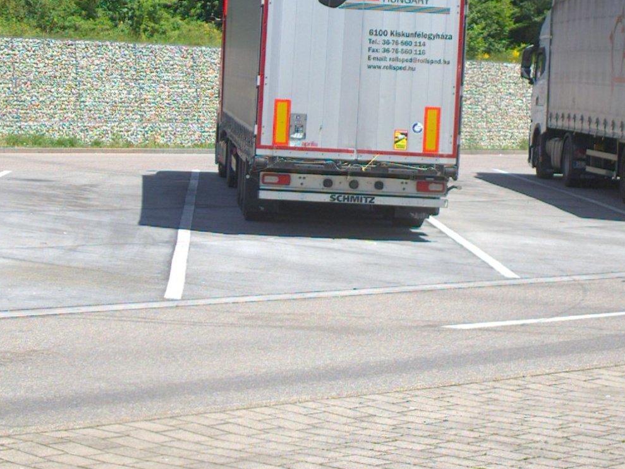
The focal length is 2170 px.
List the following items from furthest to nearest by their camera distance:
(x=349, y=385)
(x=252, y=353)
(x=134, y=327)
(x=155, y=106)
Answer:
(x=155, y=106) → (x=134, y=327) → (x=252, y=353) → (x=349, y=385)

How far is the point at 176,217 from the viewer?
29232 mm

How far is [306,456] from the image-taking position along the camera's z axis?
30.2 feet

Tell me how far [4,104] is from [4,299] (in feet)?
108

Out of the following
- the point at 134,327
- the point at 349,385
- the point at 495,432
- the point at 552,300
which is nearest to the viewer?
the point at 495,432

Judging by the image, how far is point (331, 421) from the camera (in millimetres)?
10177

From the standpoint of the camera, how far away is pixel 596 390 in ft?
38.1

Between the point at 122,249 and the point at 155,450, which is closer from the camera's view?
the point at 155,450

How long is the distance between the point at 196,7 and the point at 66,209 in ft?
99.5

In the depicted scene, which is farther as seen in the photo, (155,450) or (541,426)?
(541,426)

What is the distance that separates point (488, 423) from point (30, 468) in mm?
2532

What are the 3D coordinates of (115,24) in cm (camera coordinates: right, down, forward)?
(-505, -536, 5533)

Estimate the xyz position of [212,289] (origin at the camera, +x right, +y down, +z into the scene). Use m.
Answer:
(-0.93, 0.51, 20.06)

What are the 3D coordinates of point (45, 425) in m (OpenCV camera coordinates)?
(-1.32, 0.94, 10.70)

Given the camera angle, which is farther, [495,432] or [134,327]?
[134,327]

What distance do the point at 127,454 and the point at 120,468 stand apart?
0.37m

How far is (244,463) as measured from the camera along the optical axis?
8.86 metres

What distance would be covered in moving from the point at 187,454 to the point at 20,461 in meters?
0.75

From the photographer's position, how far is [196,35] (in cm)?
5727

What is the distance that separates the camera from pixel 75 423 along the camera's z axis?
10716 mm

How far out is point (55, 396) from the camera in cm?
1181

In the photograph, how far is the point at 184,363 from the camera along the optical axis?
45.2 ft

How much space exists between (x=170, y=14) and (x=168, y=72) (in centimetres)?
353
